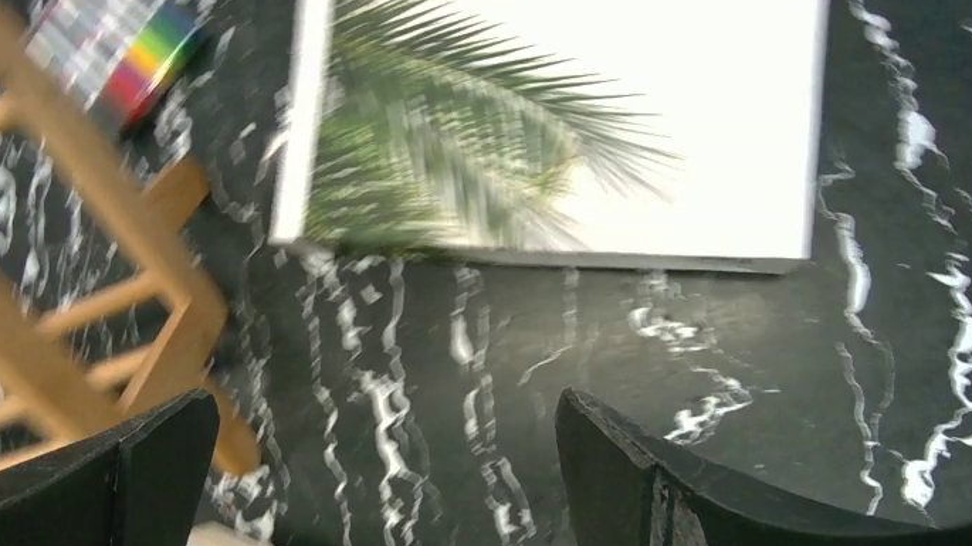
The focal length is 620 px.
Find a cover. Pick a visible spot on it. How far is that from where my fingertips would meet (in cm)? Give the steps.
Where the fingertips would meet: pixel (381, 405), depth ~ 14.9 cm
Cover: pixel (561, 124), depth ~ 30.7 cm
Ahead = object depth - fingertip depth = 30.7 - 14.9 = 15.8 cm
Right of the fingertips ~ 8.2 cm
Down from the fingertips ~ -12.2 cm
Total distance = sqrt(ahead**2 + right**2 + down**2) = sqrt(15.8**2 + 8.2**2 + (-12.2)**2) = 21.6 cm
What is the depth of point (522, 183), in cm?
31.1
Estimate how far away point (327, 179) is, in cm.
34.8
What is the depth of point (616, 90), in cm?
30.0
